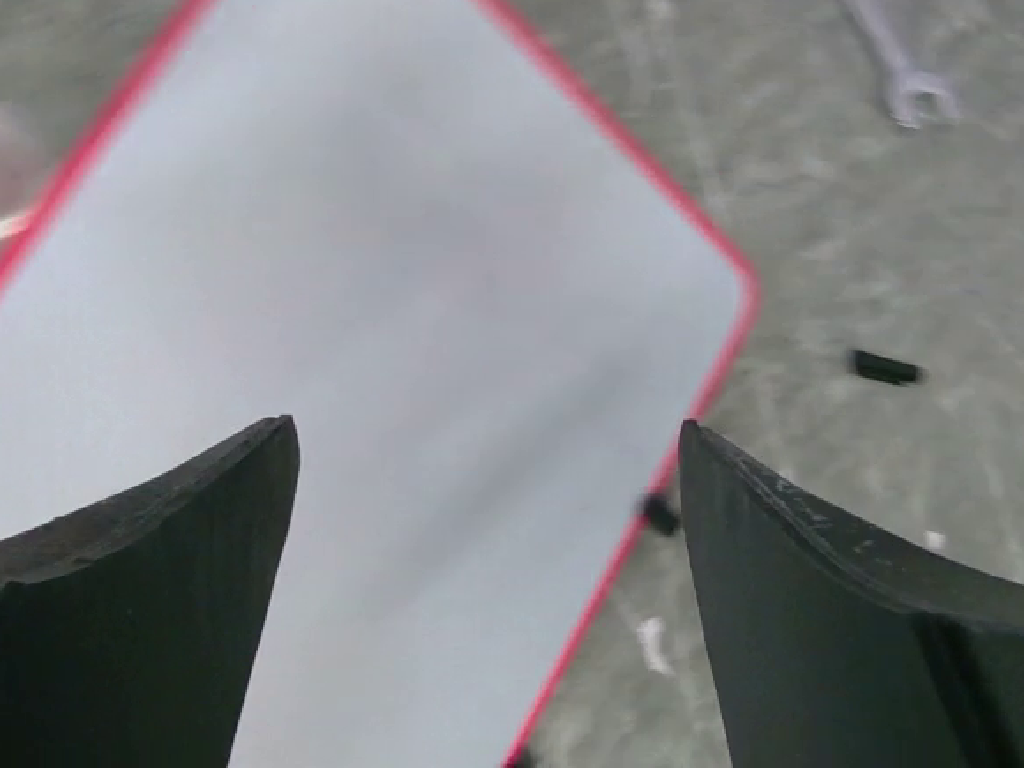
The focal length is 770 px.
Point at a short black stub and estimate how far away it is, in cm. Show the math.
Pixel: (881, 369)
Endpoints: (849, 360), (921, 378)
Span in the image = √((921 - 849)² + (378 - 360)²) = 74 px
True span ≈ 4.3 cm
Distance from the camera = focal length × true span / span in the image = 770 × 4.3 / 74 = 44.7 cm
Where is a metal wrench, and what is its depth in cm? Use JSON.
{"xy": [918, 96], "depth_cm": 48.4}
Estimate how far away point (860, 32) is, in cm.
49.1
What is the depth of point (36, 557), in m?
0.081
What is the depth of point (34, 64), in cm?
43.8
